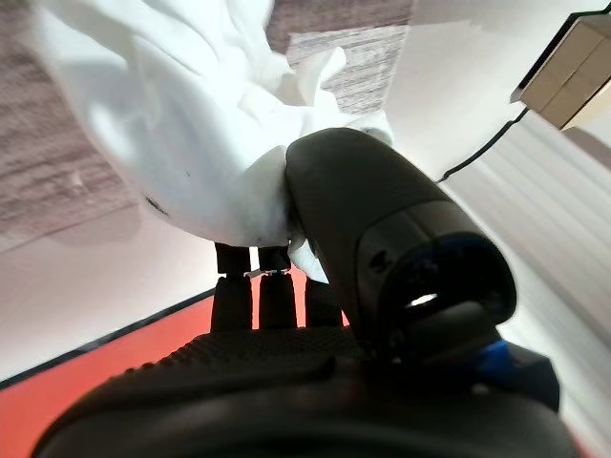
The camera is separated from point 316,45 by 987 millimeters.
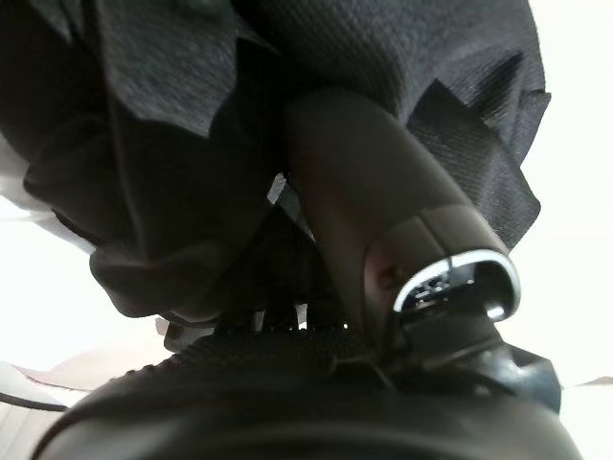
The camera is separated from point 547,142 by 145 millimeters.
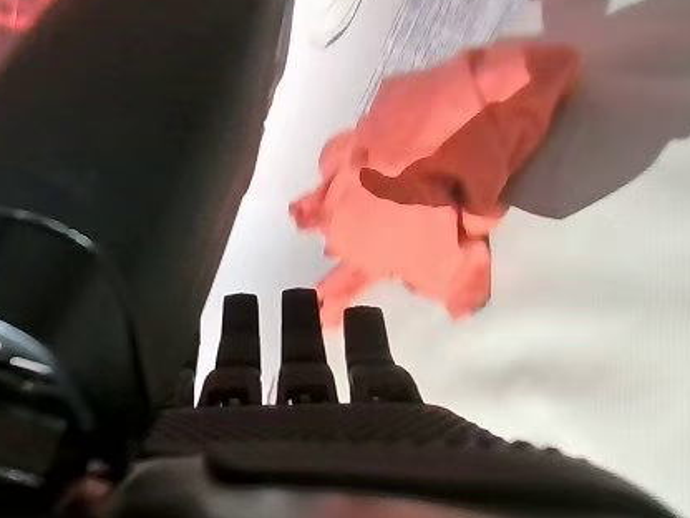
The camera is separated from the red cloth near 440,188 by 357 millimeters.
